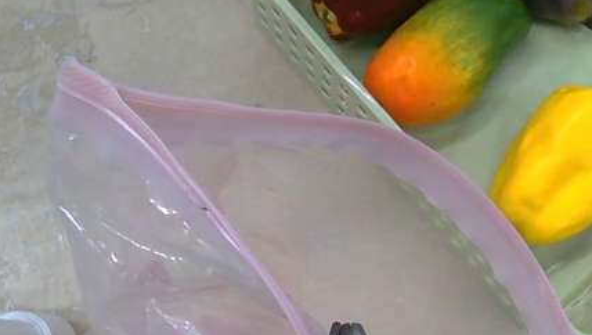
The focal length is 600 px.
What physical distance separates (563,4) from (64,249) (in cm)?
33.9

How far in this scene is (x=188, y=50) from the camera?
1.313 feet

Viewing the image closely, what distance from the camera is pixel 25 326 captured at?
293 mm

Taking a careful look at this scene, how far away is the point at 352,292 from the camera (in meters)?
0.355

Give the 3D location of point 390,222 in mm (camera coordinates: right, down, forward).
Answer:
(60, 34, 368)

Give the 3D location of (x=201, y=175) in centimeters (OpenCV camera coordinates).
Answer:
(-5.7, 0.6, 37.6)

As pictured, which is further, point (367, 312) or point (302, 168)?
point (302, 168)

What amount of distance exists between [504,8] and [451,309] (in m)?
0.184

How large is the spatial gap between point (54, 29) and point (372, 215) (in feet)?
0.756

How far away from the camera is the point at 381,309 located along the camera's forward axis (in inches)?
13.88

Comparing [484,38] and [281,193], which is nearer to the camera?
[484,38]

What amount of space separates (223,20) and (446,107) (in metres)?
0.158

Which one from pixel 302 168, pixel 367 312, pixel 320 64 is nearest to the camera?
pixel 320 64

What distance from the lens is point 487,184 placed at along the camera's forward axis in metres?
0.375

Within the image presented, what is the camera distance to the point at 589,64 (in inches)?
15.60

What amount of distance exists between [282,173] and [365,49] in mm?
100

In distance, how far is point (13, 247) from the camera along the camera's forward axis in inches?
14.28

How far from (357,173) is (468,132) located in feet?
0.259

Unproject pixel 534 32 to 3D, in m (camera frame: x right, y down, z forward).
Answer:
(0.164, -0.093, 0.403)

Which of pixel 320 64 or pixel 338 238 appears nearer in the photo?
pixel 320 64

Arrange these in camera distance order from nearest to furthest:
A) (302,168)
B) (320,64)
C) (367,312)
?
(320,64), (367,312), (302,168)

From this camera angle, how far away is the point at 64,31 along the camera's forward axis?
403 mm

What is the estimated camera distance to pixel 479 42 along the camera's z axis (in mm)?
343
